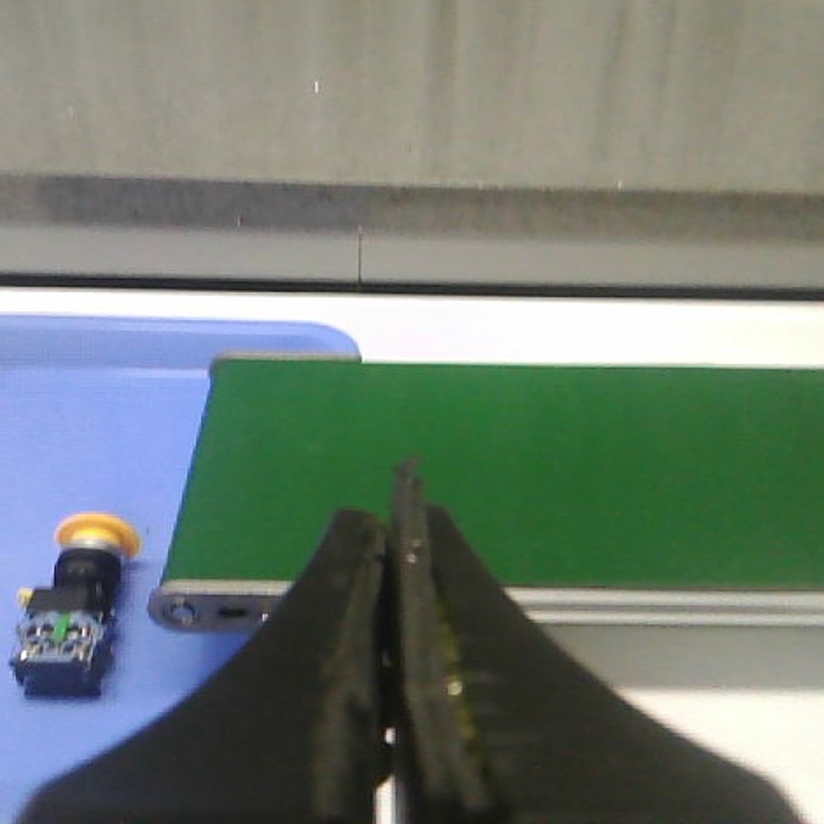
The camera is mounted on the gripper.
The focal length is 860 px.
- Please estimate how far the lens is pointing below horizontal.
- 41°
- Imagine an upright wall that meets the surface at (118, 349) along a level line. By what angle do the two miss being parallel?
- 13°
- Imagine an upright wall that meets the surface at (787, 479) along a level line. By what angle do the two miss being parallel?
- 89°
